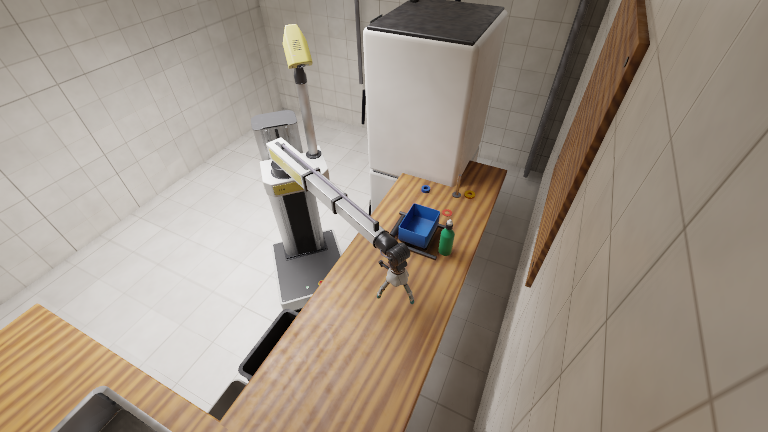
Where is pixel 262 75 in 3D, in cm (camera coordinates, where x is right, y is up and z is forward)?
(-145.9, 168.7, 427.2)

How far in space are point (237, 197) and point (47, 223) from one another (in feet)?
4.570

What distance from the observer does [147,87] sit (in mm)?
3104

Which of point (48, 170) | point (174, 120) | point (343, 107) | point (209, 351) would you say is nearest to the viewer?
point (209, 351)

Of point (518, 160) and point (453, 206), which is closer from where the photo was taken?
point (453, 206)

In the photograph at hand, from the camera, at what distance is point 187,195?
3.496 metres

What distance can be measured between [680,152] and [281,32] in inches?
171.49

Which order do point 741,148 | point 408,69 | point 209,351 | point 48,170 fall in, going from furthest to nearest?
1. point 48,170
2. point 209,351
3. point 408,69
4. point 741,148

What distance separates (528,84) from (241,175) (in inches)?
115.72

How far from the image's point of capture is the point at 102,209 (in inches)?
121.05

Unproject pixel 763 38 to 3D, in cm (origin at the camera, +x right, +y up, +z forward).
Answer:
(38.9, 18.2, 36.4)

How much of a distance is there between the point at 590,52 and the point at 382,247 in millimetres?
2571

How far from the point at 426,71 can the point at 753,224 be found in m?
1.646

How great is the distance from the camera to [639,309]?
0.438 m

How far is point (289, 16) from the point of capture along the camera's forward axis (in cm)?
384.7

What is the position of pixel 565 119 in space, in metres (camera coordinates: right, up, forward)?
(1.572, 0.836, 3.080)

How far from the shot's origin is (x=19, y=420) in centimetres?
126.1

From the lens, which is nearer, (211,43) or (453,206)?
(453,206)

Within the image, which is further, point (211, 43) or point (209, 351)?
point (211, 43)

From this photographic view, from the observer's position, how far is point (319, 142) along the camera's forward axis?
4.152 m

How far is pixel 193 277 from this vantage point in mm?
2794

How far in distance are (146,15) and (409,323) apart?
10.708ft

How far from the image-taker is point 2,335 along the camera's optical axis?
149.2cm
